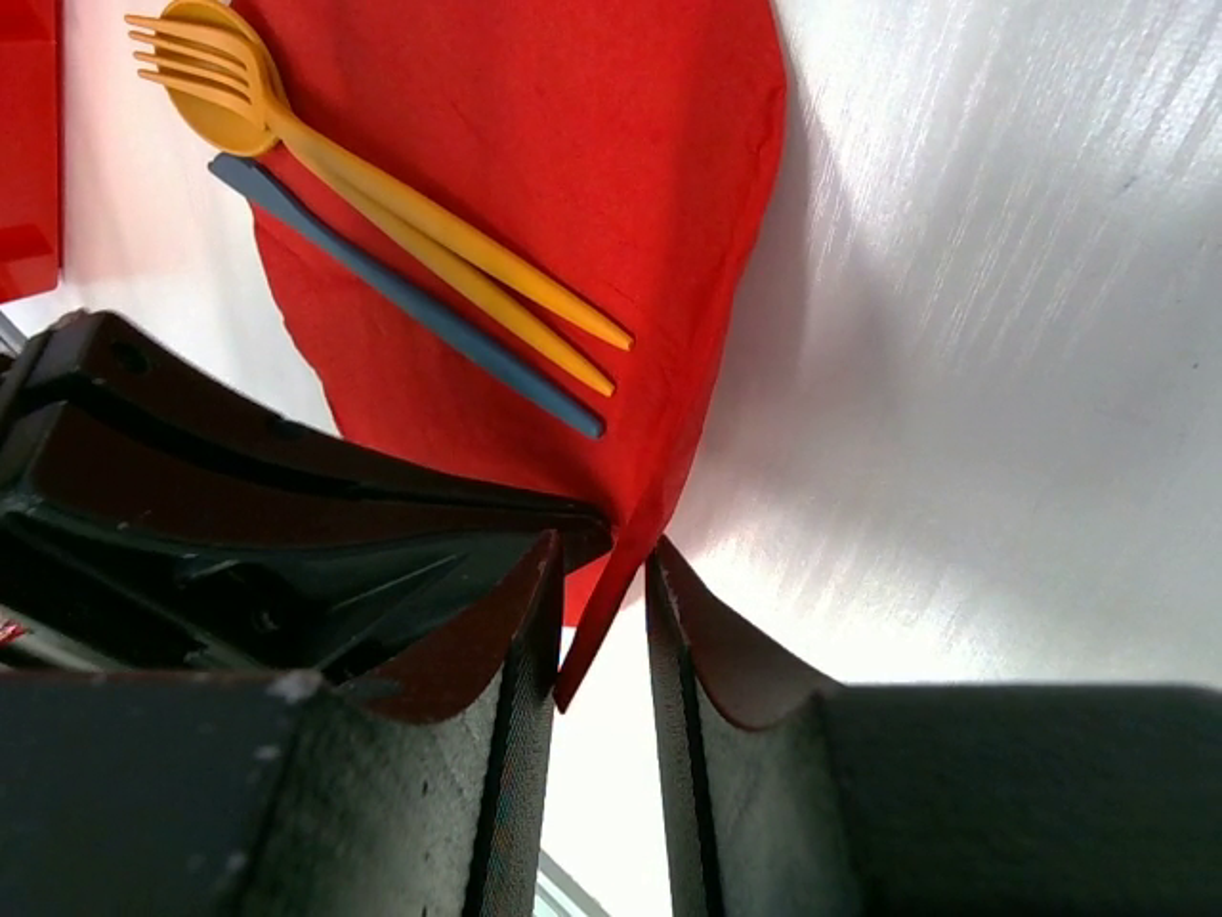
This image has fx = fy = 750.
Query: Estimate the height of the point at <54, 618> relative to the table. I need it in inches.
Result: Approx. 4.4 inches
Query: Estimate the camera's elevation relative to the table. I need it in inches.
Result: Approx. 4.9 inches
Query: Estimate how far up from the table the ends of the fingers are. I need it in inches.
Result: Approx. 1.3 inches
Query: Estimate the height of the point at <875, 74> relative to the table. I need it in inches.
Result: Approx. 0.0 inches
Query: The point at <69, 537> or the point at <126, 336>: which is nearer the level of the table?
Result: The point at <126, 336>
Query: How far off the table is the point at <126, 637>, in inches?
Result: Approx. 4.1 inches
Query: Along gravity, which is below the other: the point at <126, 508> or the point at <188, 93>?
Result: The point at <188, 93>
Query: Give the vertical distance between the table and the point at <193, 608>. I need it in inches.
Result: Approx. 3.6 inches
